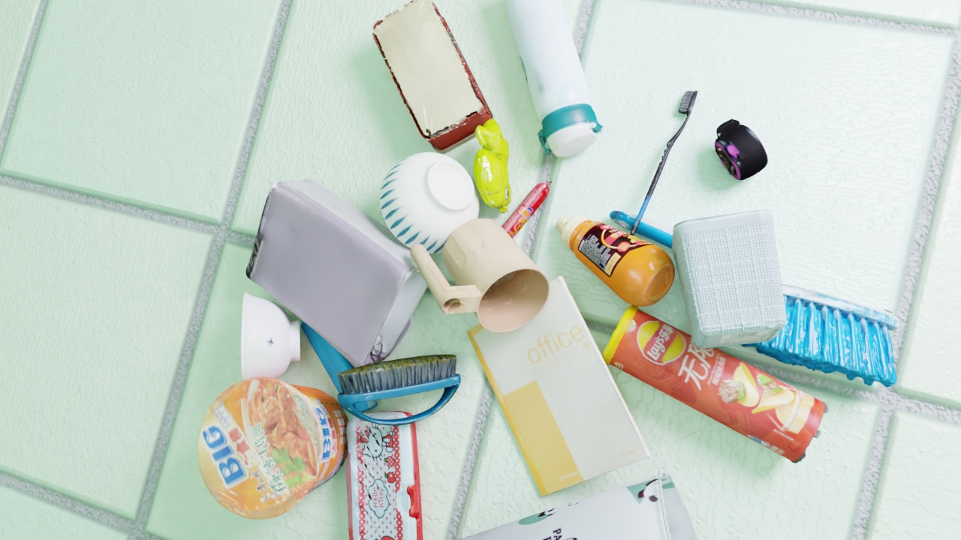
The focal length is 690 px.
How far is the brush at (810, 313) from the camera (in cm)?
72.8
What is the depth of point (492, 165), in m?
0.778
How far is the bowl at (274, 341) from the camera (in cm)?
82.5
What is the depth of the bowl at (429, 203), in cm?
77.6
